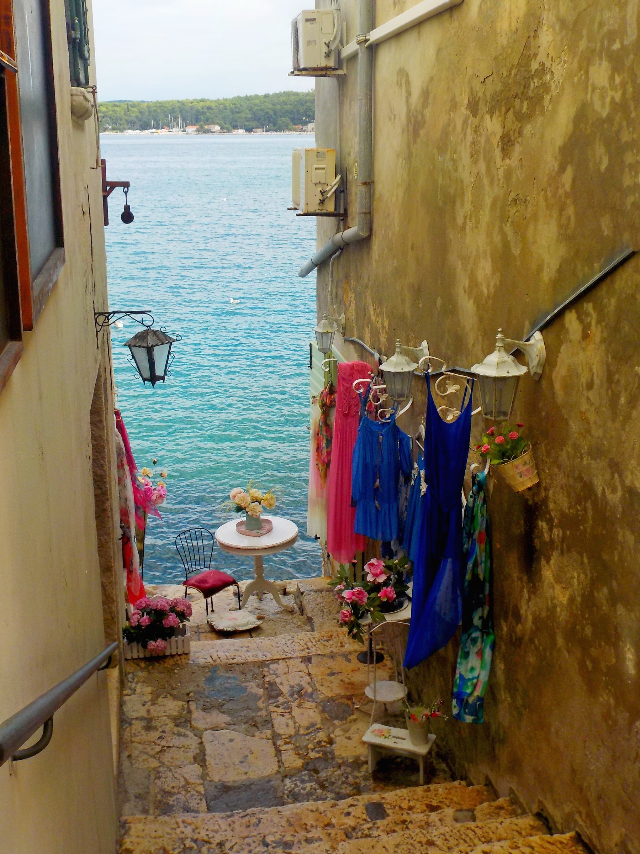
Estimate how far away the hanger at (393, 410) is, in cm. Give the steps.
Opposite edges: (378, 416), (413, 400)
Physical size ≈ 25.4 cm
Size in the image = sqrt((413 - 378)^2 + (416 - 400)^2) = 38 px
Focal length ≈ 940 px
Distance = focal length * physical size / size in the image = 940 * 25.4 / 38 = 628.3 cm
